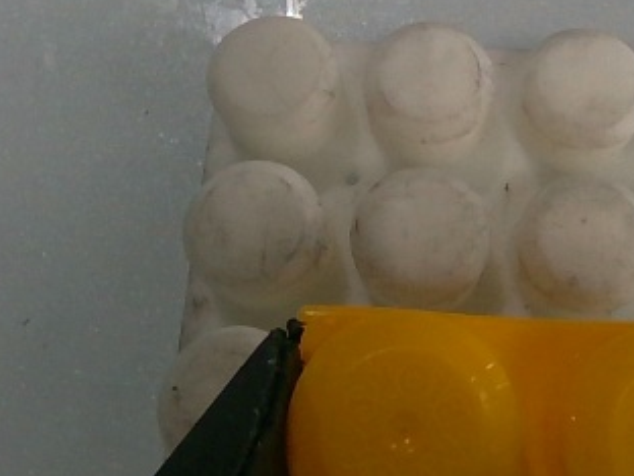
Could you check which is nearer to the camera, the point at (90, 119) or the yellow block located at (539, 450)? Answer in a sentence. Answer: Of the point at (90, 119) and the yellow block located at (539, 450), the shallower in depth is the yellow block located at (539, 450).
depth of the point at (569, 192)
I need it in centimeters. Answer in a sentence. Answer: The point at (569, 192) appears at a camera distance of 14.2 centimeters.
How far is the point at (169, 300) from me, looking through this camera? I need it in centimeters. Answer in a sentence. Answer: In camera coordinates, the point at (169, 300) has a depth of 18.0 centimeters.
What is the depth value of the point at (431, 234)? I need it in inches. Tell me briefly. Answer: The point at (431, 234) is at a depth of 5.7 inches.
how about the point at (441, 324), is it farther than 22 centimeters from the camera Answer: Nope
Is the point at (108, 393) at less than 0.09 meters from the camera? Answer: Nope
